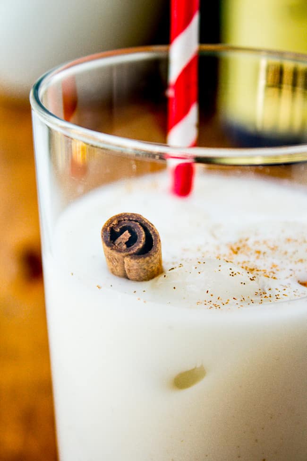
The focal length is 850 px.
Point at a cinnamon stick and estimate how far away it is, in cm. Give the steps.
Location: (132, 247)
Endpoints: (115, 215), (149, 279)
Apparent size = √((149 − 115)² + (279 − 215)²) = 72 px
True size ≈ 1.6 cm
Distance = focal length × true size / apparent size = 850 × 1.6 / 72 = 18.9 cm
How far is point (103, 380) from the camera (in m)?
0.19
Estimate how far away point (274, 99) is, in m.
0.25
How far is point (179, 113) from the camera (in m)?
0.24
